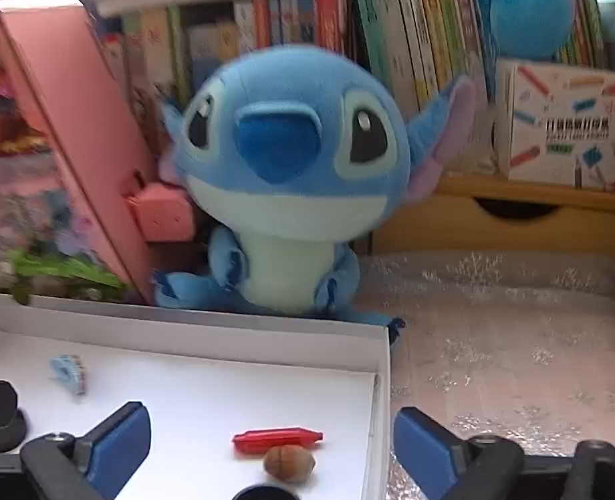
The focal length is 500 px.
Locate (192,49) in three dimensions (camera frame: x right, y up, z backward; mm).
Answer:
(-98, 176, -403)

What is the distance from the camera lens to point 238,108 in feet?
0.886

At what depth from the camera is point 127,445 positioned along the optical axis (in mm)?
104

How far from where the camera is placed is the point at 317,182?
274 mm

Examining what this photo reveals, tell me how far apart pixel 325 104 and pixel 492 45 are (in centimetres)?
21.8

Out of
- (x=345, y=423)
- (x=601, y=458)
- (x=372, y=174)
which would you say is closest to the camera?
(x=601, y=458)

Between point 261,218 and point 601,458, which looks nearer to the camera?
point 601,458

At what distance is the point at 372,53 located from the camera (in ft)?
1.272

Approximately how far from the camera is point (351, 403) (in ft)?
0.883

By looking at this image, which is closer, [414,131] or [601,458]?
[601,458]

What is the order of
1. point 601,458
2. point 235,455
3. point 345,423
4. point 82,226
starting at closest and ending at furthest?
point 601,458
point 235,455
point 345,423
point 82,226

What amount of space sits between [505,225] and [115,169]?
0.300 m

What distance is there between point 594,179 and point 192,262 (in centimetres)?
33.0

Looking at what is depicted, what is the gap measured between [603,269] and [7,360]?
0.469 meters

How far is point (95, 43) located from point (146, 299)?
8.14 inches

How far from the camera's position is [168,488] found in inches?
8.45

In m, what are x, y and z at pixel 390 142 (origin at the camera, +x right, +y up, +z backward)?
(0.049, 0.063, -0.287)

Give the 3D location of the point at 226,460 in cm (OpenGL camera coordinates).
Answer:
(-4.1, -10.6, -23.4)

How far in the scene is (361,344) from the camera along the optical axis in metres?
0.287

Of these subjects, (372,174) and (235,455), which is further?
(372,174)

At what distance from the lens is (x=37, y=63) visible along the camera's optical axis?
0.269 metres

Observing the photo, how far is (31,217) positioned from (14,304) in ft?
0.219

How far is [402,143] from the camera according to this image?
0.296 metres
